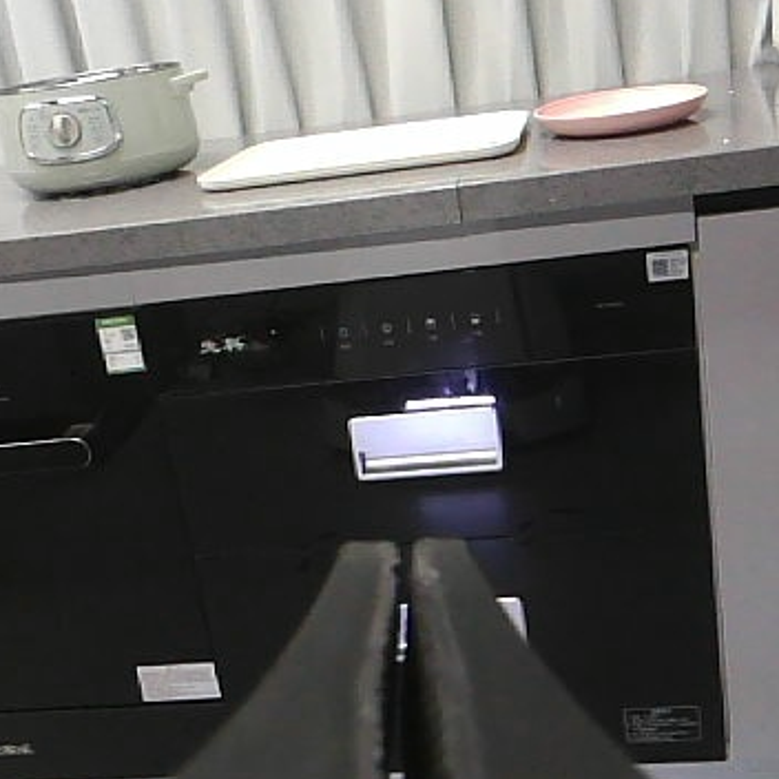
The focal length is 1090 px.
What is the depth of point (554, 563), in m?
1.24
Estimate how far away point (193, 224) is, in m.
1.13
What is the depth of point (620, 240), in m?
1.10
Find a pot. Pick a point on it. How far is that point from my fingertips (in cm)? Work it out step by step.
Where the fingertips would meet: pixel (405, 622), depth ≈ 12.0 cm
Pot: pixel (89, 129), depth ≈ 140.3 cm
Forward = object depth − fingertip depth = 140.3 − 12.0 = 128.3 cm
Right of the fingertips ≈ -40.1 cm
Down from the fingertips ≈ -31.1 cm
Total distance = √(forward² + right² + down²) = √(128.3² + (-40.1)² + (-31.1)²) = 138.0 cm
